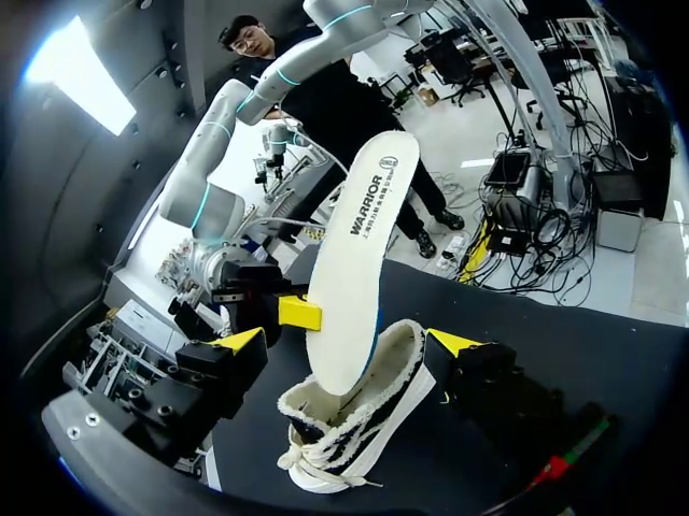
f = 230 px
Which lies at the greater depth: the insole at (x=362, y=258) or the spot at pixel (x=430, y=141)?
That would be the spot at pixel (x=430, y=141).

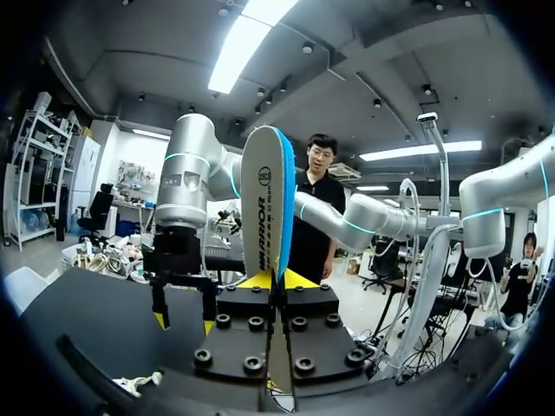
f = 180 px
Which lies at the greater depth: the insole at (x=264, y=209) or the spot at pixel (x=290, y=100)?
That would be the spot at pixel (x=290, y=100).

